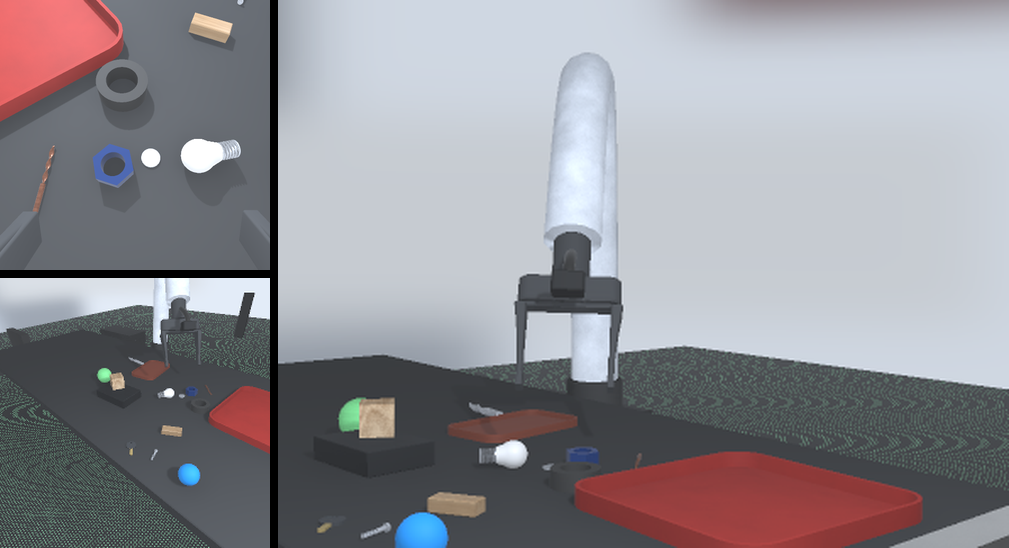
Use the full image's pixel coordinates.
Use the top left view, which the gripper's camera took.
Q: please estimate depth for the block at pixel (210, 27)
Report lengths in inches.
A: 9.2 inches
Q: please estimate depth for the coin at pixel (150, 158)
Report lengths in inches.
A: 7.4 inches
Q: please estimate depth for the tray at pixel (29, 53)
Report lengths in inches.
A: 9.1 inches
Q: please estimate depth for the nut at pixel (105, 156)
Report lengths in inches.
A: 7.0 inches
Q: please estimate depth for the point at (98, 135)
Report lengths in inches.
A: 7.8 inches
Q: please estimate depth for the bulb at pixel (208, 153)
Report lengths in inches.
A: 6.3 inches
